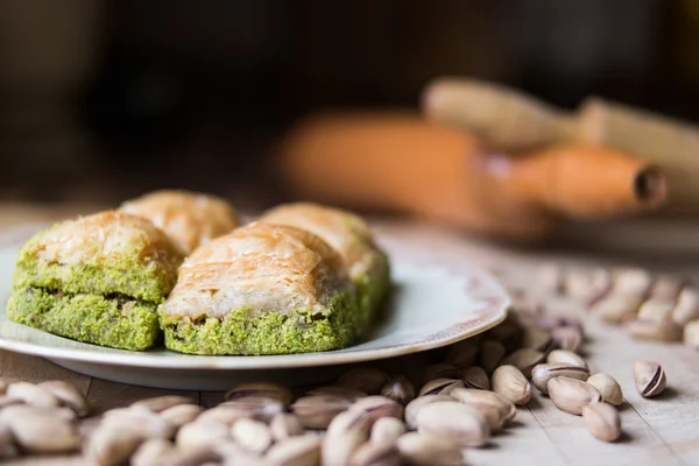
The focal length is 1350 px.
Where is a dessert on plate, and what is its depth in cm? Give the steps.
Location: (262, 296)
Endpoints: (160, 308), (353, 289)
Size in pixels = sqrt((353 - 160)^2 + (308 - 289)^2) = 194 px
Real size ≈ 5.1 cm
Distance from the camera = focal length * real size / size in pixels = 1350 * 5.1 / 194 = 35.5 cm
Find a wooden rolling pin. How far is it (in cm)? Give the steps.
Location: (460, 176)
Endpoints: (279, 155), (663, 197)
Size in pixels = sqrt((663 - 279)^2 + (197 - 155)^2) = 386 px
Real size ≈ 17.8 cm
Distance from the camera = focal length * real size / size in pixels = 1350 * 17.8 / 386 = 62.3 cm
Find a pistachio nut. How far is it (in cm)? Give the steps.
Location: (453, 422)
Endpoints: (417, 412), (489, 432)
Size in pixels = sqrt((489 - 417)^2 + (432 - 412)^2) = 75 px
Real size ≈ 1.9 cm
Distance from the camera = focal length * real size / size in pixels = 1350 * 1.9 / 75 = 34.2 cm
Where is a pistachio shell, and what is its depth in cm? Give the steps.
Location: (572, 394)
Endpoints: (549, 389), (601, 400)
Size in pixels = sqrt((601 - 549)^2 + (400 - 389)^2) = 53 px
Real size ≈ 1.4 cm
Distance from the camera = focal length * real size / size in pixels = 1350 * 1.4 / 53 = 35.7 cm
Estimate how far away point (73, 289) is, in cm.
36.7
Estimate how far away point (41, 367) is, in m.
0.38
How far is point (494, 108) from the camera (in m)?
0.53
